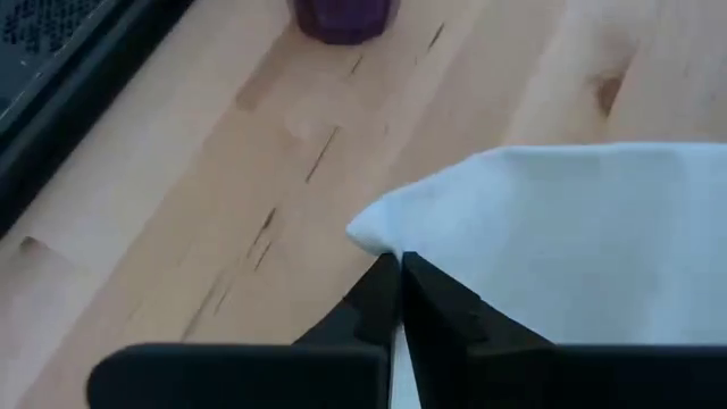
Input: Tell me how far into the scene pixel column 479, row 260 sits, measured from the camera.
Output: Around 15.4 centimeters.
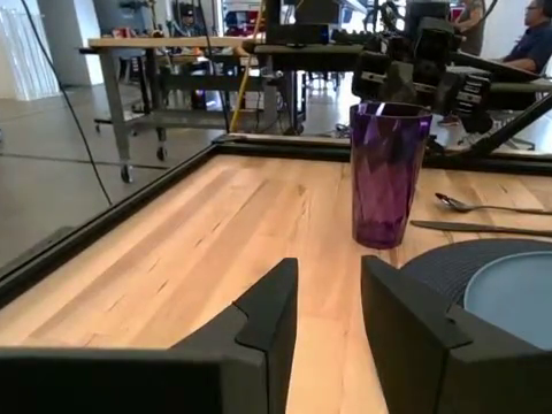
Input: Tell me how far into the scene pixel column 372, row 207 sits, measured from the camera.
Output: Around 42.0 centimeters.
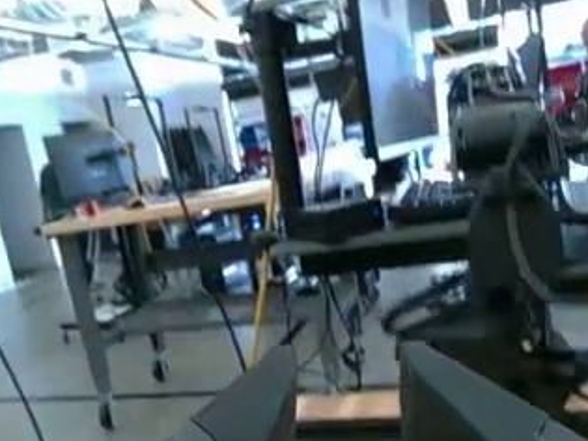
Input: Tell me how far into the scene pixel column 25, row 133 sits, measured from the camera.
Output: Around 558.3 centimeters.
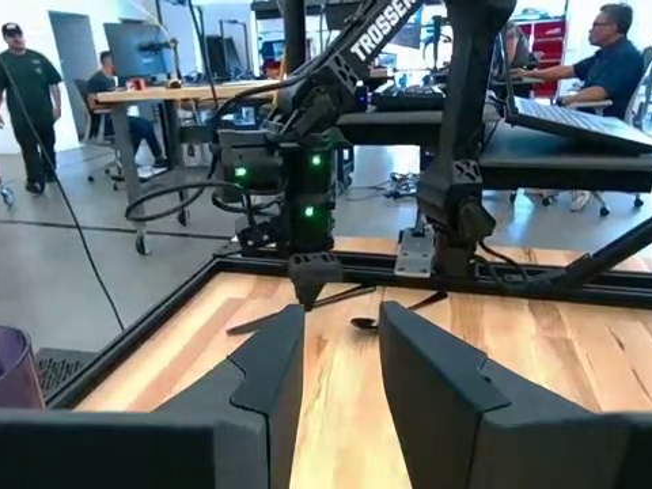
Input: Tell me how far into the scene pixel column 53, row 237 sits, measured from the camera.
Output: Around 312.8 centimeters.
